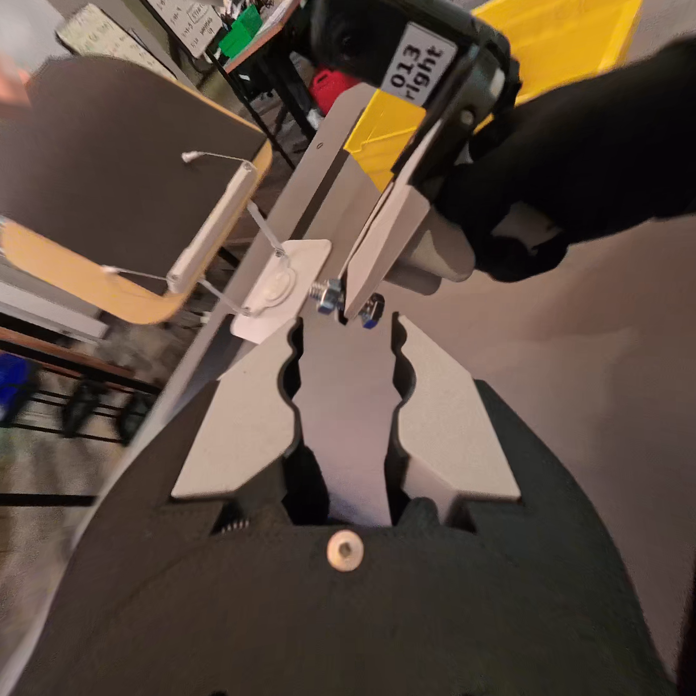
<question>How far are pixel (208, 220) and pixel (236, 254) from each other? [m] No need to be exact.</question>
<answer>roughly 2.22 meters</answer>
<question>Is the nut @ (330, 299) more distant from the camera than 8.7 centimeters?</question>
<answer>yes</answer>
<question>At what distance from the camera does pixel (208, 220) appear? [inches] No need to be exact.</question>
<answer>Somewhere near 15 inches.</answer>
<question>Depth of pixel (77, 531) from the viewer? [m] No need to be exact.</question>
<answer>1.86 meters from the camera.</answer>
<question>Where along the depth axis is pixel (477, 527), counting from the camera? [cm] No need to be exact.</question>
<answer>I'd say 6 centimeters.</answer>
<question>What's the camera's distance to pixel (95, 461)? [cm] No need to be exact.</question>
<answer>Estimated at 216 centimeters.</answer>
